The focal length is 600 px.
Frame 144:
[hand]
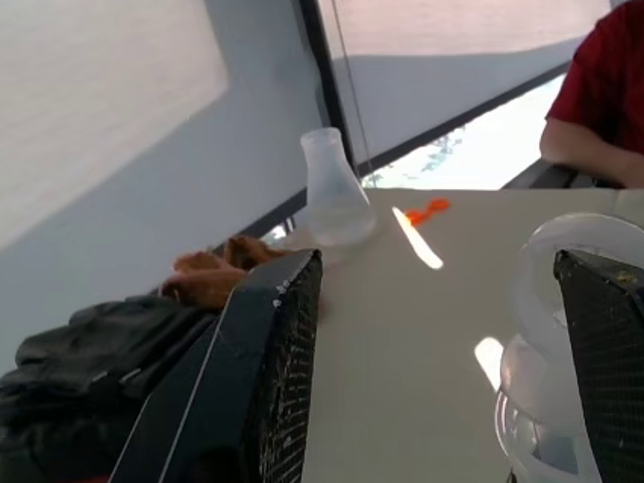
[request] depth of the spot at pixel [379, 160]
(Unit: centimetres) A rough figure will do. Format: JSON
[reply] {"answer_cm": 121}
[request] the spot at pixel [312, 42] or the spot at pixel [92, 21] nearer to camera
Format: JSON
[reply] {"answer": "spot at pixel [92, 21]"}
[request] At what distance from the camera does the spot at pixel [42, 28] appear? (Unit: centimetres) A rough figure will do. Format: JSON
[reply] {"answer_cm": 73}
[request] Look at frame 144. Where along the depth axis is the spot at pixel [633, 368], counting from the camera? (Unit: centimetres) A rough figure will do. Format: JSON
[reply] {"answer_cm": 7}
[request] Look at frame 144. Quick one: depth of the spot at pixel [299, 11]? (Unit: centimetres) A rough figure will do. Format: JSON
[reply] {"answer_cm": 105}
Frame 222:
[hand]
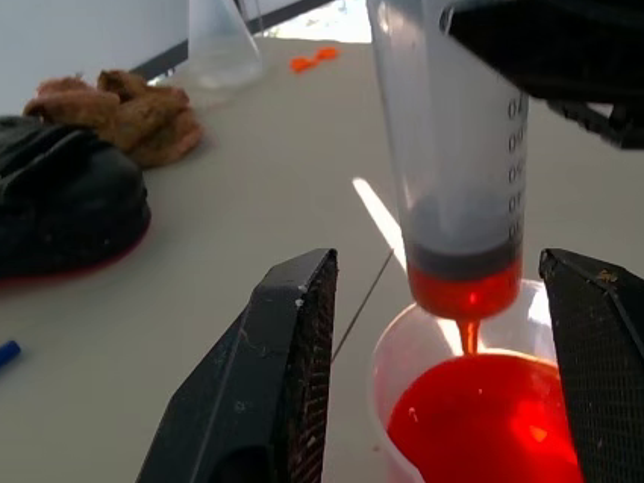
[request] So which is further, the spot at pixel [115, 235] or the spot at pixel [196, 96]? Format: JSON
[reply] {"answer": "spot at pixel [196, 96]"}
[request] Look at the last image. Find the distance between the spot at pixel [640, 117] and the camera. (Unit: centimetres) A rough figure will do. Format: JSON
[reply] {"answer_cm": 16}
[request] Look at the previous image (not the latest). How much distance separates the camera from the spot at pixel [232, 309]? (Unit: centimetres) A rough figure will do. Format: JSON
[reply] {"answer_cm": 8}
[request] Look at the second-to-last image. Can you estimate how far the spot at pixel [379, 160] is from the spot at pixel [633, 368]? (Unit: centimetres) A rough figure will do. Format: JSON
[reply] {"answer_cm": 115}
